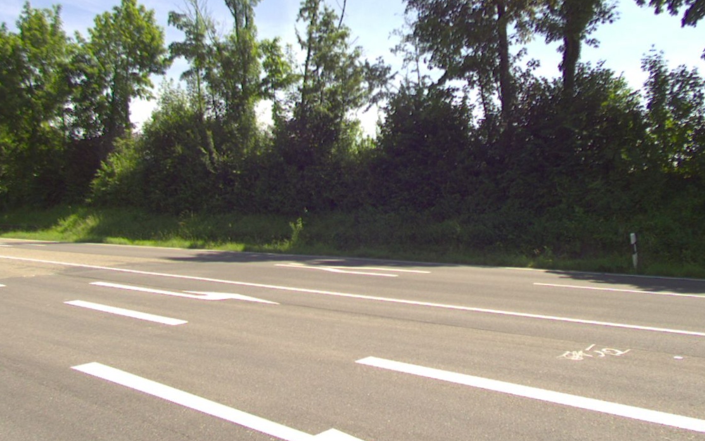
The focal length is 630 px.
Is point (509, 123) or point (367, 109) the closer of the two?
point (509, 123)

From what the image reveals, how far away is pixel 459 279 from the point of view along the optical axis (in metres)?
12.6

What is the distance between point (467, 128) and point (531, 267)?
9306 mm

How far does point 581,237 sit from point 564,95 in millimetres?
5260

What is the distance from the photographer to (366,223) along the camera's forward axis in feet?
78.7

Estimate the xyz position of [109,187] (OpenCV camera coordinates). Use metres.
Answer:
(-14.55, -1.90, 37.59)

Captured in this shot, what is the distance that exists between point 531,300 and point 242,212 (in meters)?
21.0

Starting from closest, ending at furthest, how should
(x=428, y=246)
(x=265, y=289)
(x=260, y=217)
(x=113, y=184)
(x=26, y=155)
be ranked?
(x=265, y=289) < (x=428, y=246) < (x=260, y=217) < (x=113, y=184) < (x=26, y=155)

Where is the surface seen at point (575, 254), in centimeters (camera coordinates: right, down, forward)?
(648, 96, 1847)

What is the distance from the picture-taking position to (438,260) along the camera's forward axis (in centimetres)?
1842

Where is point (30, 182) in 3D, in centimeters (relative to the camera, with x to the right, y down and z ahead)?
(-2197, -257, 4282)

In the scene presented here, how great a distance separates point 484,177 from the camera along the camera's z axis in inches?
860

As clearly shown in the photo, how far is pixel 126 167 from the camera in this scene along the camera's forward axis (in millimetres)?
37175

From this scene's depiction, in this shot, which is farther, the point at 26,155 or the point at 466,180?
the point at 26,155

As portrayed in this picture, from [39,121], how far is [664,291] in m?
40.8

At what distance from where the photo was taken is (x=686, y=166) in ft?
60.0

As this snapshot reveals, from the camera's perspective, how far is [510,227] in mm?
20206

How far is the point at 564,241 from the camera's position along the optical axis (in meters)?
18.9

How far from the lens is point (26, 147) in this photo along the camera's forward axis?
1744 inches

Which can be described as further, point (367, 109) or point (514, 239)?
point (367, 109)

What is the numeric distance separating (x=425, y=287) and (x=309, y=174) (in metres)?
16.2

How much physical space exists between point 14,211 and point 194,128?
61.0ft

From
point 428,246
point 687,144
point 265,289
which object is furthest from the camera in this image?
point 428,246
